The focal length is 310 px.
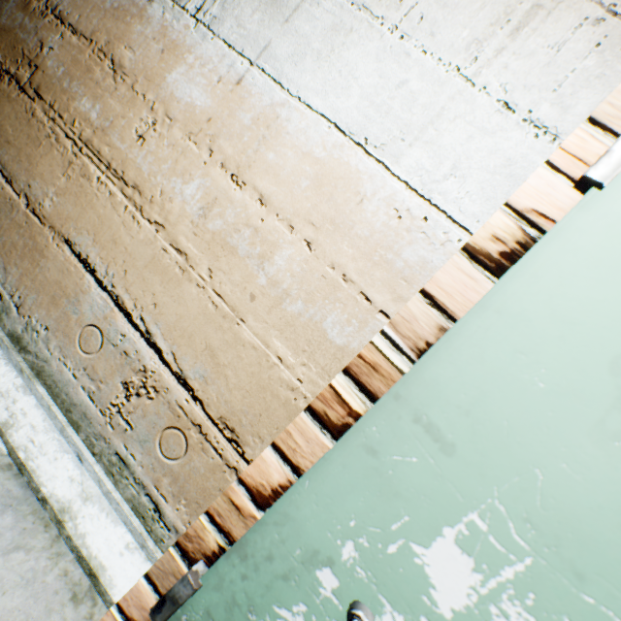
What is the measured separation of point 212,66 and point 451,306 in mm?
1194

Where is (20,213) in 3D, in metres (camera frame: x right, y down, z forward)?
(-1.21, -0.40, 1.29)

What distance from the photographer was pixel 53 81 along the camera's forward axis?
51.1 inches

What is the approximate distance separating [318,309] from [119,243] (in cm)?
81

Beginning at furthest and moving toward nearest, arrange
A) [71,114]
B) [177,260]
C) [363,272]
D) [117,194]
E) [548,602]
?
[71,114] > [117,194] > [177,260] > [363,272] > [548,602]

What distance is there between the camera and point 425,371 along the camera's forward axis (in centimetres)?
58

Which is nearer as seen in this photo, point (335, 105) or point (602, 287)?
point (602, 287)

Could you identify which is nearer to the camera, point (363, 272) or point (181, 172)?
point (363, 272)

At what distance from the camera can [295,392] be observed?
3.22 feet

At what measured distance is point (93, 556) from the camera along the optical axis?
1.02m

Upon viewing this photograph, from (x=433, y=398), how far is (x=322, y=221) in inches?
25.4

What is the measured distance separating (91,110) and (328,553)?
1684 mm

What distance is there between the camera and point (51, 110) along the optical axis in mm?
1290

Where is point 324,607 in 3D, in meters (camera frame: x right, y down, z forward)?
(0.03, 0.54, 0.56)

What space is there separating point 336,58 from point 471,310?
0.96 metres

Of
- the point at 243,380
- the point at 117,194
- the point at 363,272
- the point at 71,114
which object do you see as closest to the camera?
the point at 363,272

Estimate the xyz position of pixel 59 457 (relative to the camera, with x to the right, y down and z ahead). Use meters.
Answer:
(-0.91, 0.53, 1.12)

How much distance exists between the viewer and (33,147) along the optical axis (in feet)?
4.27

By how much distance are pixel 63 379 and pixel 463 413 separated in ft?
4.53

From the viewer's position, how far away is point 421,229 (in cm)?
92

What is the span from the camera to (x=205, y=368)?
1.06 metres

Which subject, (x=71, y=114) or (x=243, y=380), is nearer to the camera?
(x=243, y=380)

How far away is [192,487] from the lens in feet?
3.42
